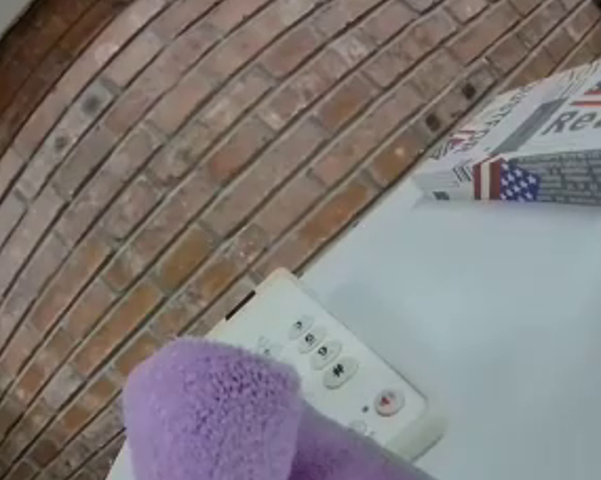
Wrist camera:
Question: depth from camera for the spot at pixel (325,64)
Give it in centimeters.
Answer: 53.4 centimeters.

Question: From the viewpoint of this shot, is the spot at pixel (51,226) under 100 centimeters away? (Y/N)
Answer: Y.

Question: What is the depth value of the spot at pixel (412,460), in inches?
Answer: 4.8 inches.

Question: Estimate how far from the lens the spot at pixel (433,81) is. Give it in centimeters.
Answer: 57.0 centimeters.

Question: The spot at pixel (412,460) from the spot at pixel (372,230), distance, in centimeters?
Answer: 36.1 centimeters.

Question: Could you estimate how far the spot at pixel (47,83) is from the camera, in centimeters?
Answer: 44.6 centimeters.

